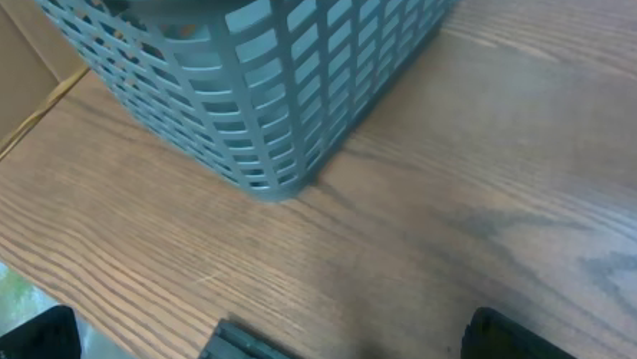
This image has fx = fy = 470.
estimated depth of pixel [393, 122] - 48 cm
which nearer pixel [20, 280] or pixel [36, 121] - pixel [20, 280]
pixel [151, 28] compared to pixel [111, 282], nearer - pixel [151, 28]
